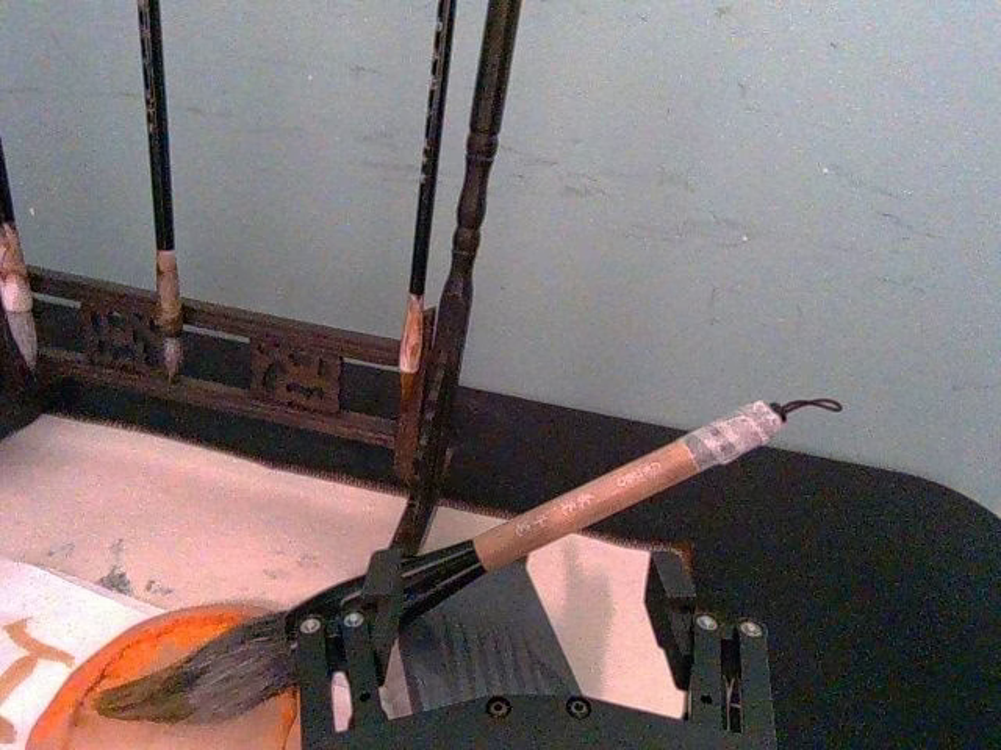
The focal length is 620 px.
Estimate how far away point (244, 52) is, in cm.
41.8
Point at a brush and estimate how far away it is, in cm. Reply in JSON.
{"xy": [241, 667], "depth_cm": 21.3}
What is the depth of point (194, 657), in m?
0.22
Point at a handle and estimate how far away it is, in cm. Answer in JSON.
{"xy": [739, 433], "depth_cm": 20.6}
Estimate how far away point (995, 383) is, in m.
0.44
